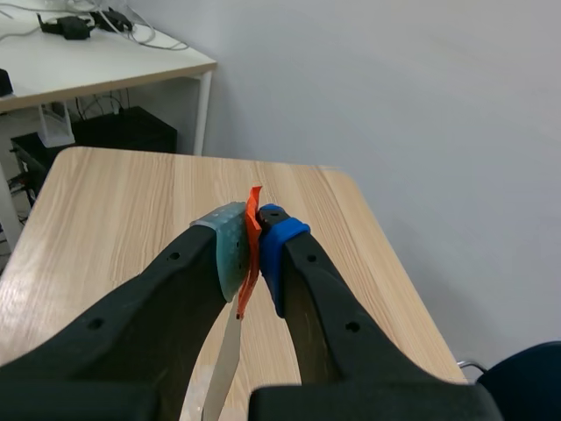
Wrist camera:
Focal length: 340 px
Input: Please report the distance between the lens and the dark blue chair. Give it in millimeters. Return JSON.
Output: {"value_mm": 503}
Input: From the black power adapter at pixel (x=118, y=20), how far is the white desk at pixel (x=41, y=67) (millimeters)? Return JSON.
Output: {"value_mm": 380}
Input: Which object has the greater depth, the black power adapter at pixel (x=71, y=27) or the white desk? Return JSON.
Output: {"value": "black power adapter"}
